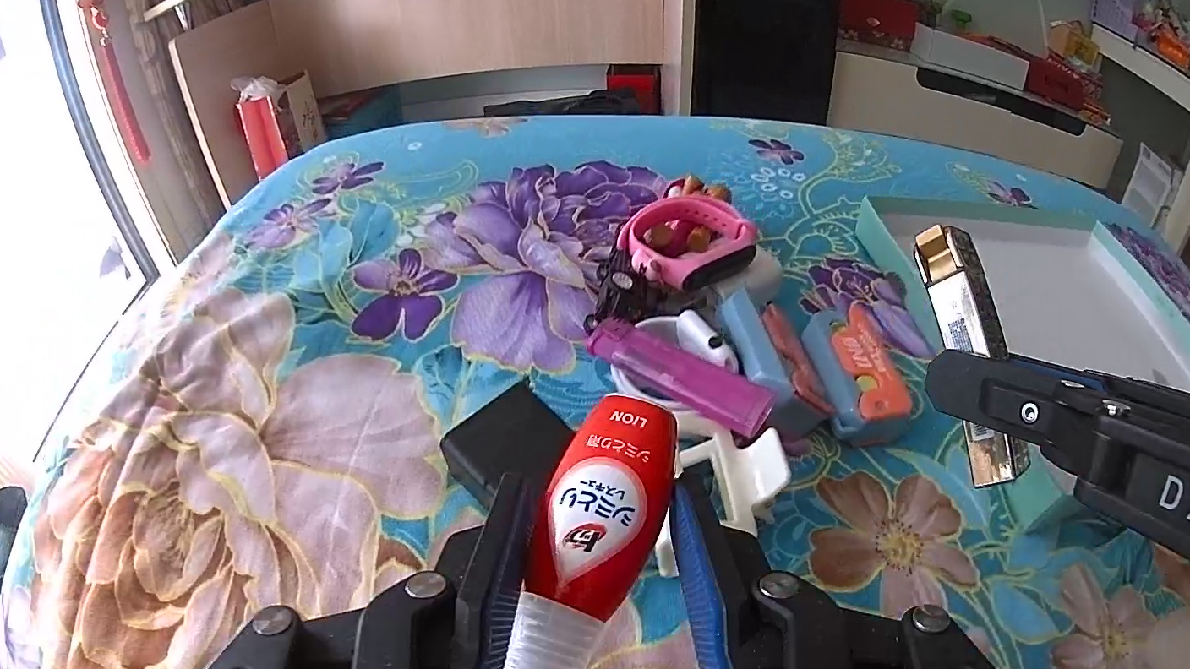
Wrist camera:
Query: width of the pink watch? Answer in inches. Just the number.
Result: 2.6
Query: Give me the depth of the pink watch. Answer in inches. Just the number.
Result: 9.4
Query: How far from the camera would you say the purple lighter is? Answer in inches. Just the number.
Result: 7.4
